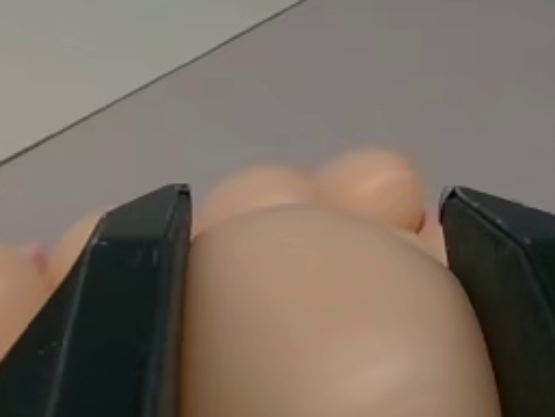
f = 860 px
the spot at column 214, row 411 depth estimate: 0.078 meters
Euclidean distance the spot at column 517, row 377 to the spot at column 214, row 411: 0.027 meters
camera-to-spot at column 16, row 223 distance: 0.277 meters
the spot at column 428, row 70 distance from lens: 0.486 meters
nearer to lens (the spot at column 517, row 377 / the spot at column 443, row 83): the spot at column 517, row 377
